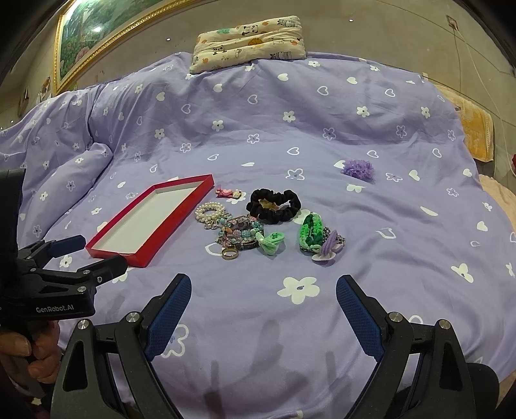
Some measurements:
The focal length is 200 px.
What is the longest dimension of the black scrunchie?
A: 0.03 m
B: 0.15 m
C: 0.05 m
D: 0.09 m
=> D
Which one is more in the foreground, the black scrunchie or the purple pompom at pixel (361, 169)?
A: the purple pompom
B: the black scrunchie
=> B
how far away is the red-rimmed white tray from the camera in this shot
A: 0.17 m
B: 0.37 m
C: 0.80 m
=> B
